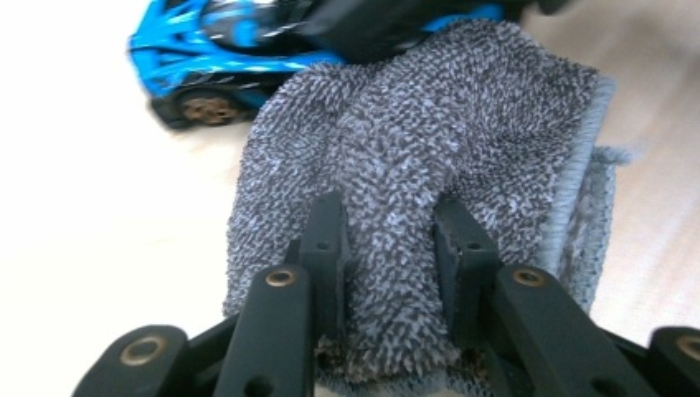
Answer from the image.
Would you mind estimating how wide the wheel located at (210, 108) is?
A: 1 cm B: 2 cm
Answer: B
